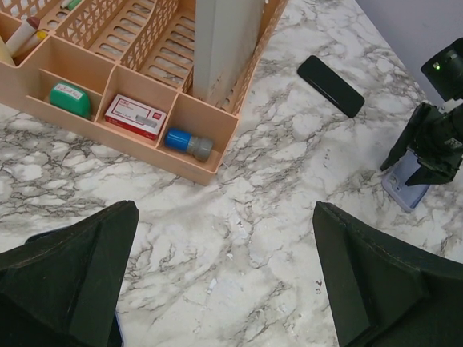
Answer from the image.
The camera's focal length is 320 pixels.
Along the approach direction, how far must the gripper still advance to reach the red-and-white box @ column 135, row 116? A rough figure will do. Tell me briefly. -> Looks like 231 millimeters.
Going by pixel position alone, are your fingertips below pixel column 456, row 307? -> No.
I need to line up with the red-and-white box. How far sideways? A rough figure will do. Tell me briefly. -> Probably 125 millimeters left.
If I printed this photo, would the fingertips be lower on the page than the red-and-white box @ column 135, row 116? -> Yes.
